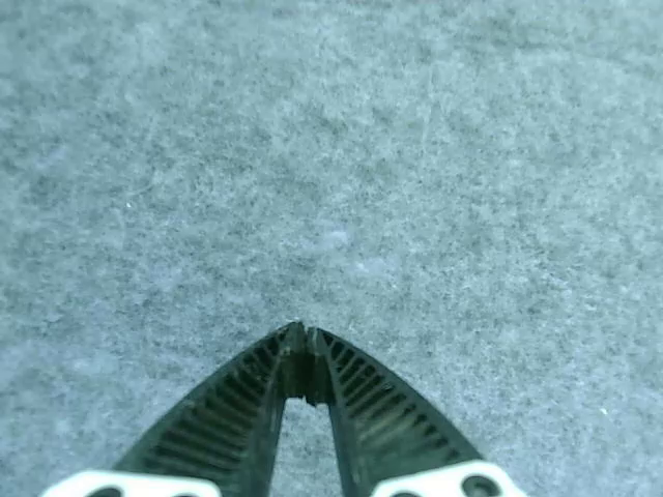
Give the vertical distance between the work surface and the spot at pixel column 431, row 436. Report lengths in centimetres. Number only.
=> 5.5
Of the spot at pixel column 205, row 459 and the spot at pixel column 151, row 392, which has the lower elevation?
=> spot at pixel column 151, row 392
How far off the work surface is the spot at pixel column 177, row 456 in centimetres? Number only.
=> 5.4
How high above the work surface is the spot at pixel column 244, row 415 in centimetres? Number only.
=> 4.6
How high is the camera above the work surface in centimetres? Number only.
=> 14.3
